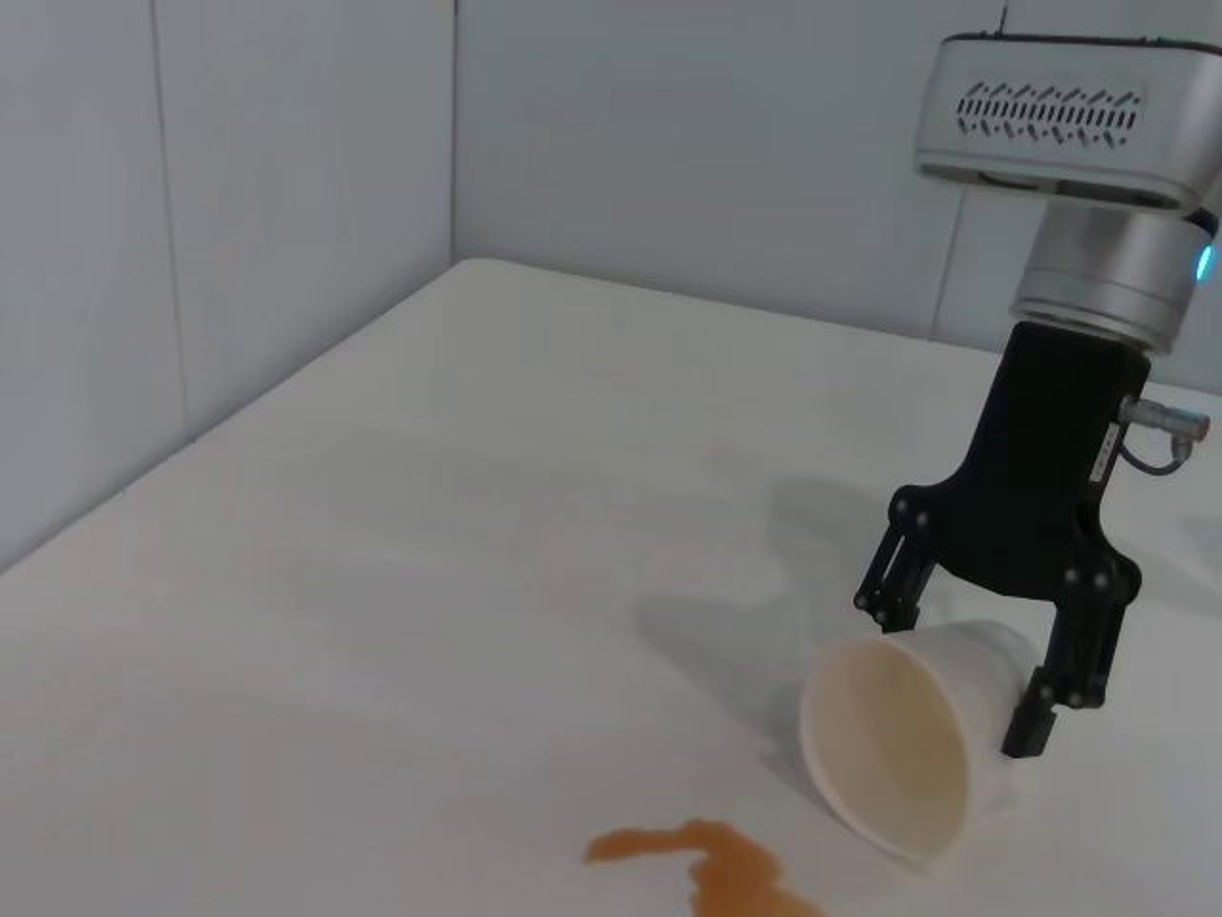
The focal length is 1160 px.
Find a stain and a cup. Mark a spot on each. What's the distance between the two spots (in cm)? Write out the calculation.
Stain: pixel (699, 870), depth ≈ 39.8 cm
Cup: pixel (898, 734), depth ≈ 42.6 cm
Gap across the image ≈ 8.5 cm
Depth gap = 42.6 − 39.8 = 2.8 cm
Distance = √(gap across the image² + depth gap²) = √(8.5² + 2.8²) = 8.9 cm
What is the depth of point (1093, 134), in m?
0.35
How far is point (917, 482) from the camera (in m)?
0.68
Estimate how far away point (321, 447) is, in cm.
63.7
